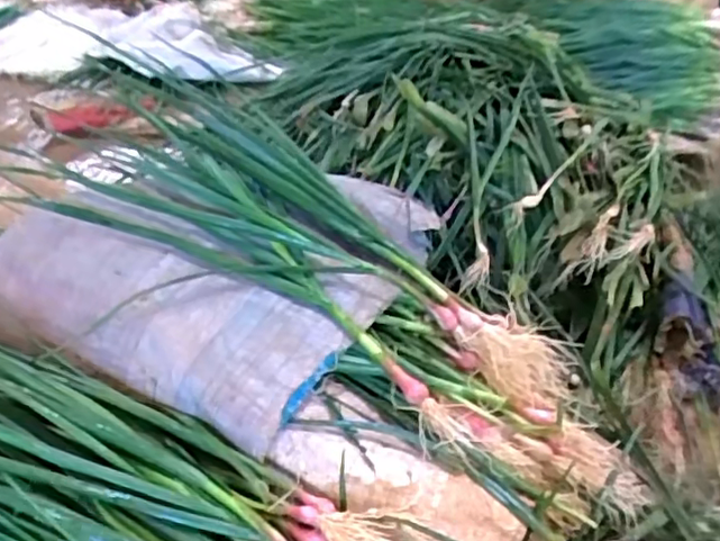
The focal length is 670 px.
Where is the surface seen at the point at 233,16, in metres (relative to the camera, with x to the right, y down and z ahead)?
(-0.324, -0.645, 1.699)

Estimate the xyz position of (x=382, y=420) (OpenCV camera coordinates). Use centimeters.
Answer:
(1.8, 12.0, 53.7)

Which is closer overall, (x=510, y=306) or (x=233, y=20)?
(x=510, y=306)

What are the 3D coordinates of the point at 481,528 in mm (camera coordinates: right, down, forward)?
(87, 185, 485)

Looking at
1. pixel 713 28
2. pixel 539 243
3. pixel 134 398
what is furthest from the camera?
pixel 713 28

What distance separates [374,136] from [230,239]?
0.828 feet

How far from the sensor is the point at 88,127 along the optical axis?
1.224 m

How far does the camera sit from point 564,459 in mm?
566

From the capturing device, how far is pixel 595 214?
73.4 cm

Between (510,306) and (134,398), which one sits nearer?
(134,398)

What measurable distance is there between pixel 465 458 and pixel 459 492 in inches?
1.05

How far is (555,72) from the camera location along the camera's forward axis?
900mm

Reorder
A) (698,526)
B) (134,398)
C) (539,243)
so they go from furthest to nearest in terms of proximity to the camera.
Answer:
(539,243) > (698,526) > (134,398)

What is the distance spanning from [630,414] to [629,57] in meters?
0.885

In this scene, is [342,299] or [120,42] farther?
[120,42]

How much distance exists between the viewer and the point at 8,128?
1.233 meters

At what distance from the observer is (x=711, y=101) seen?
1.328m

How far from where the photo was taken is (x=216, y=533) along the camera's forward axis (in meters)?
0.459

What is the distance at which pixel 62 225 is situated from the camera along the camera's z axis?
0.627 metres

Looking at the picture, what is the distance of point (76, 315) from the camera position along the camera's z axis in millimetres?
591

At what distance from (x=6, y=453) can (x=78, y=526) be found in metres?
0.076

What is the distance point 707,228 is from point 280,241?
65.1 cm

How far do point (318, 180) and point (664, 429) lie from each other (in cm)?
45.6
